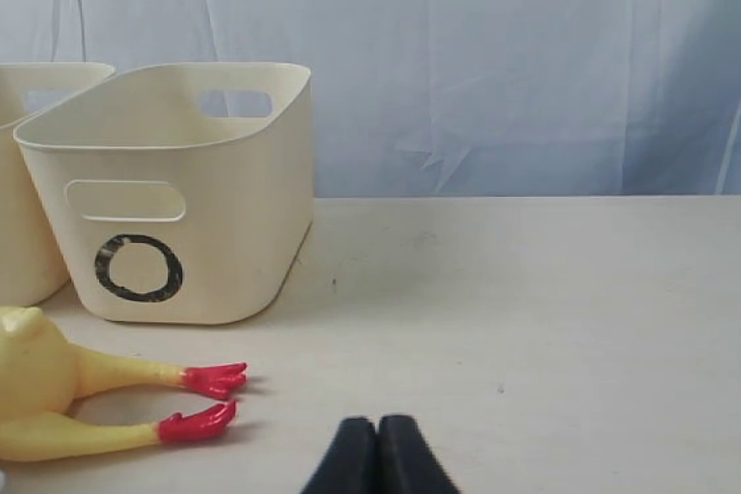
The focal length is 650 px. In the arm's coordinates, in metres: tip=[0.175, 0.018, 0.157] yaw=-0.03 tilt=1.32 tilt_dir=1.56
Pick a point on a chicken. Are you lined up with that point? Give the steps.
Chicken: pixel (23, 375)
Where the gripper would land if lowered vertically: below the image
Error right in the image ≈ -0.198 m
Error up in the image ≈ 0.191 m
Image right, in the arm's axes = (cos(yaw), sin(yaw)) = (cos(-0.03), sin(-0.03)) = (1.000, -0.030)
Image up, in the arm's axes = (-sin(yaw), cos(yaw)) = (0.030, 1.000)
Move = error right × image right + error up × image up = -0.198 × (1.000, -0.030) + 0.191 × (0.030, 1.000) = (-0.192, 0.197) m
New position = tip + move = (0.175, 0.018) + (-0.192, 0.197) = (-0.017, 0.215) m
Distance to move = √((-0.192)² + 0.197²) = 0.275 m
Lined up (within 0.02 m)? 0.275 ≥ 0.02, so no
